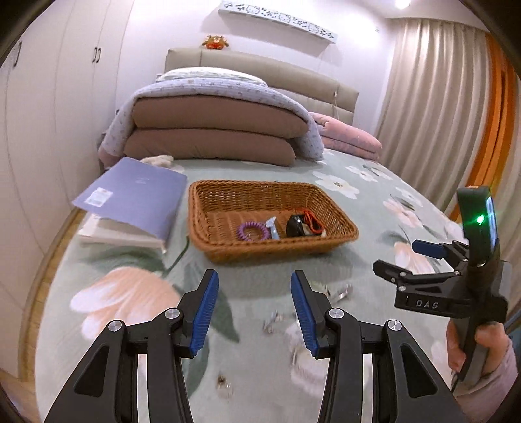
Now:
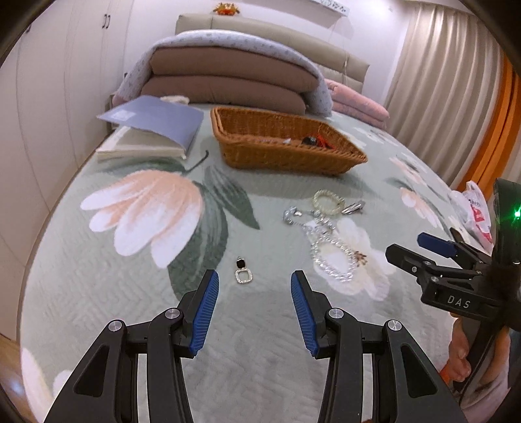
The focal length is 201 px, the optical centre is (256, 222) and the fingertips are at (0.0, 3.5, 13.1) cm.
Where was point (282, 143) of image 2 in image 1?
[265, 236]
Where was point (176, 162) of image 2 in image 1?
[157, 256]
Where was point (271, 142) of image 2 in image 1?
[251, 241]
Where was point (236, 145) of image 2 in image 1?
[214, 251]
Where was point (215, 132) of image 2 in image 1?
[190, 234]
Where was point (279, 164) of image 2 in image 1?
[262, 254]
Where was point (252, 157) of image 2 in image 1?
[232, 256]
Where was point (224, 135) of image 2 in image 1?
[202, 240]
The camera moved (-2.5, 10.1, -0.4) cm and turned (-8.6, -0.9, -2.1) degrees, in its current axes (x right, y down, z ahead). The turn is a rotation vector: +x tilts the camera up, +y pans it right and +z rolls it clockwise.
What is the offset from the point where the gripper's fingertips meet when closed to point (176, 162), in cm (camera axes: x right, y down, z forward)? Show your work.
Same point in image 1: (157, 256)
Lens distortion: too large to triangulate
Estimated depth ≈ 29.5 cm
Right of the camera ≈ -12.7 cm
Down from the camera ≈ -9.6 cm
From the fingertips = (right, down, depth) - fingertips = (-12.7, -9.6, 29.5) - (0.0, 3.5, 13.1) = (-12.7, -13.1, 16.4) cm
Would the fingertips close on that exact spot? no
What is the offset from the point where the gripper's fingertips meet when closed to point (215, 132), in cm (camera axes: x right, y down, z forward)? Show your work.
Same point in image 1: (190, 234)
Lens distortion: too large to triangulate
Estimated depth ≈ 26.4 cm
Right of the camera ≈ -5.9 cm
Down from the camera ≈ -12.8 cm
From the fingertips = (right, down, depth) - fingertips = (-5.9, -12.8, 26.4) - (0.0, 3.5, 13.1) = (-5.9, -16.3, 13.3) cm
Would the fingertips close on that exact spot? no
